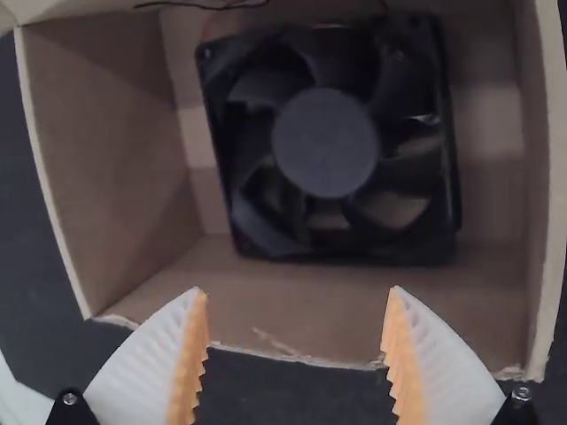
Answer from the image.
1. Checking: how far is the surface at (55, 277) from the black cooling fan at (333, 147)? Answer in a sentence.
The Euclidean distance from the surface at (55, 277) to the black cooling fan at (333, 147) measures 265 millimetres.
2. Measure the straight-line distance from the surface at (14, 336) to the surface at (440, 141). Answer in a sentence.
The surface at (440, 141) lies at a distance from the surface at (14, 336) of about 453 millimetres.
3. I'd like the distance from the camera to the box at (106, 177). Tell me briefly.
The depth of the box at (106, 177) is 186 millimetres.
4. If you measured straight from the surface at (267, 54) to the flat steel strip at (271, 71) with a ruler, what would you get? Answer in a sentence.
I can't find the flat steel strip in this picture.
